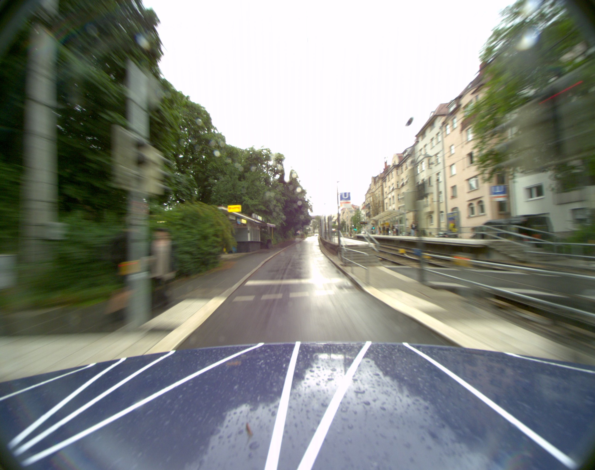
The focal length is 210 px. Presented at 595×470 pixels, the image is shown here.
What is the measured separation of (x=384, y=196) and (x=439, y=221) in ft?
129

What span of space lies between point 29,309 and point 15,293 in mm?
1850

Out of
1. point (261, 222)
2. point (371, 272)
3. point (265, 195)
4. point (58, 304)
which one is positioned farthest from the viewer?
point (265, 195)

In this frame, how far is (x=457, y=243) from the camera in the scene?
1395 centimetres

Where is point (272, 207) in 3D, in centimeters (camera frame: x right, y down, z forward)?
(-287, -328, 2289)

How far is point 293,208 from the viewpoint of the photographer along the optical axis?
33572mm

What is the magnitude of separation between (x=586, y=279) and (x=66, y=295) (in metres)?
15.8

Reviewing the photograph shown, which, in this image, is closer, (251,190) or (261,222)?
(261,222)

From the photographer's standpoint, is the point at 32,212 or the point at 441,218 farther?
the point at 441,218

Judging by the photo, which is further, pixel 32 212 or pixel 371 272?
pixel 371 272

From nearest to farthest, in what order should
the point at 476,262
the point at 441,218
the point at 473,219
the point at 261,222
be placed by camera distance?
1. the point at 476,262
2. the point at 261,222
3. the point at 473,219
4. the point at 441,218

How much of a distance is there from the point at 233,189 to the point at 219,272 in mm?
16999

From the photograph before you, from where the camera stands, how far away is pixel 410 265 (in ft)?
40.2

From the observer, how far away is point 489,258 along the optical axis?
12.3 m

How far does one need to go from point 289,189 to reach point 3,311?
2999cm

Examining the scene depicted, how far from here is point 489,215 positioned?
25056 mm

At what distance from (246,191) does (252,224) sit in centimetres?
711

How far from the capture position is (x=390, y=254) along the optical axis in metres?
17.8

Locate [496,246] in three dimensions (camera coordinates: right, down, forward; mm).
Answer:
(11369, 521, 12003)

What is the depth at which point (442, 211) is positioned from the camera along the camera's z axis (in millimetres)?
34519

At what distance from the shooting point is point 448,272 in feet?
29.8

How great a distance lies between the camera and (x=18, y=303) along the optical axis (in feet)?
14.1

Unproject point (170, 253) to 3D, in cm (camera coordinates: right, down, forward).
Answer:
(-274, 35, 446)
